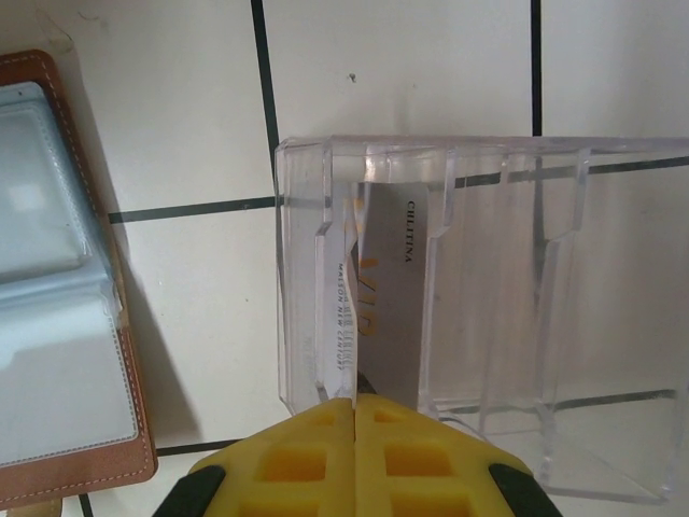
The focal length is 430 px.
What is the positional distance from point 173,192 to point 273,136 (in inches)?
1.70

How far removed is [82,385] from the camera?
0.513ft

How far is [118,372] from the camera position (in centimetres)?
15.6

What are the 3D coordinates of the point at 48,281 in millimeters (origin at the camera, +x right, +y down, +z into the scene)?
(-106, 7, 151)

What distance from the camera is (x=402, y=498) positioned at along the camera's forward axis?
0.057 metres

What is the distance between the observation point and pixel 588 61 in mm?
157

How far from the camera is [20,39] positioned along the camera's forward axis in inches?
5.75

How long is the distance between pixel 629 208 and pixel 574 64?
6.1cm

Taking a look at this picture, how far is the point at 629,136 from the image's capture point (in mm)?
164

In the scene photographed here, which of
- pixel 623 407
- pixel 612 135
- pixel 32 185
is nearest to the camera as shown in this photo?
pixel 32 185

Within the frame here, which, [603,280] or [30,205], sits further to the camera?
[603,280]

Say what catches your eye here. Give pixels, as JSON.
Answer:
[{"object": "clear acrylic tiered stand", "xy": [506, 323]}, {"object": "pale lettered credit card", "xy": [393, 291]}]

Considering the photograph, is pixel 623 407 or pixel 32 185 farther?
pixel 623 407

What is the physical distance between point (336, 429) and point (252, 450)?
1.5cm

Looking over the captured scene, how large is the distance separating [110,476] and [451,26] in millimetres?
209

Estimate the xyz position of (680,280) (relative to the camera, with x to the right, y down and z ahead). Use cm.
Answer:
(14.1, 0.7, 17.7)

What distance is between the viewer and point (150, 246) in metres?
0.162

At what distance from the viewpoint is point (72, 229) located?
0.147 meters
